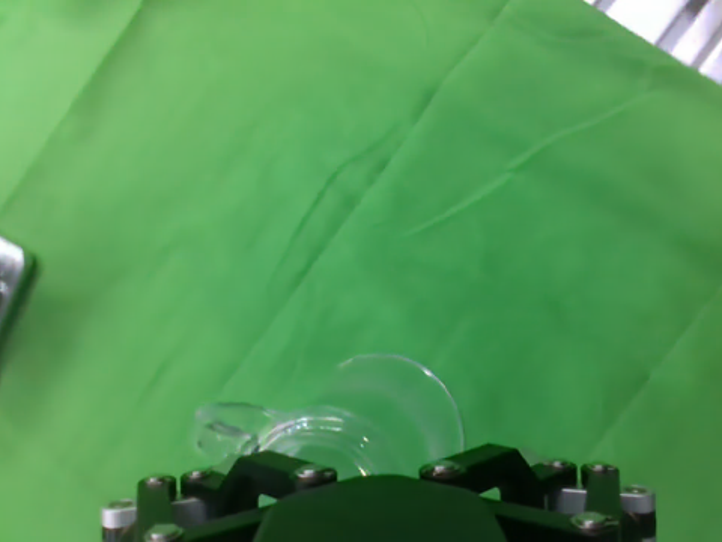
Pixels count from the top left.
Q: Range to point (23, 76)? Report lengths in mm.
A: About 430 millimeters from the camera.
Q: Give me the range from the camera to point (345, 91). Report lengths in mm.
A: I'd say 386 millimeters.
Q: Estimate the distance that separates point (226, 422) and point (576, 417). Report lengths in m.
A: It comes to 0.194 meters.
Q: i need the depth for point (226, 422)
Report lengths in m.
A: Estimated at 0.394 meters.
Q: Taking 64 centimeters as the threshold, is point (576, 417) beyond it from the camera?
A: No
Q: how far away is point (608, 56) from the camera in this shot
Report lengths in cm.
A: Point (608, 56) sits about 35.5 centimeters away.
